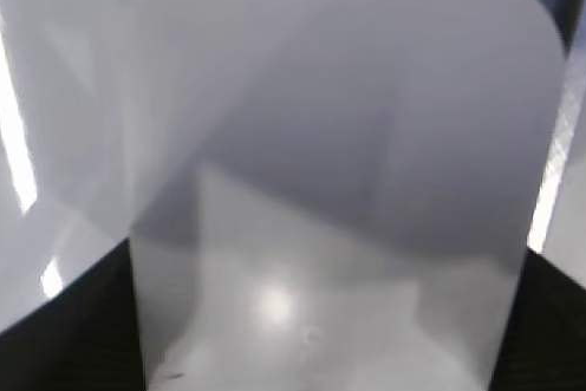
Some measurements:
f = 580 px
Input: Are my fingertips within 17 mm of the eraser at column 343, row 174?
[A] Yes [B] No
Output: B
